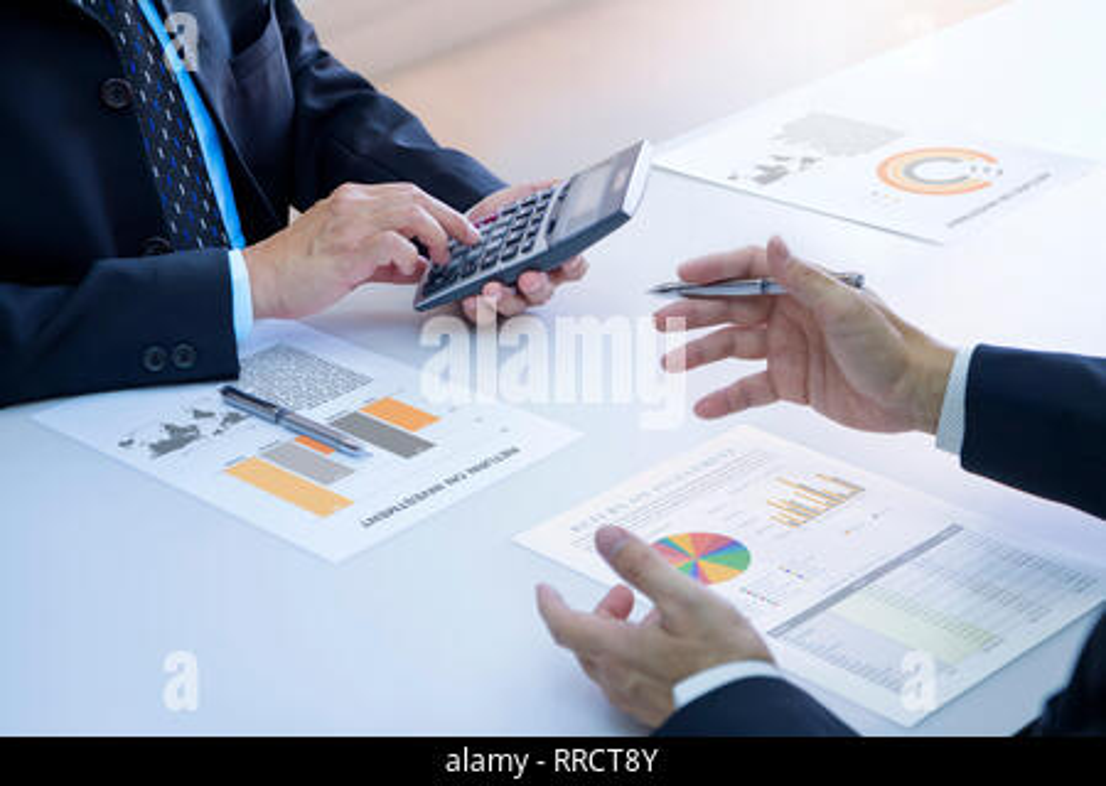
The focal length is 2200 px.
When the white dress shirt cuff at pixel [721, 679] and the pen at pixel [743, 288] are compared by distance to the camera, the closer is the white dress shirt cuff.
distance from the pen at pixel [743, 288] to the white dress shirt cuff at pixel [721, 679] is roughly thirty-seven centimetres
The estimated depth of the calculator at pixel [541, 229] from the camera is one hundred fifty-six centimetres.
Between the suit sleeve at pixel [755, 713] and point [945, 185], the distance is seventy-two centimetres.
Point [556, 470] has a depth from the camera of one hundred forty centimetres.
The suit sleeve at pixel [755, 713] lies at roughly one hundred sixteen centimetres from the camera.
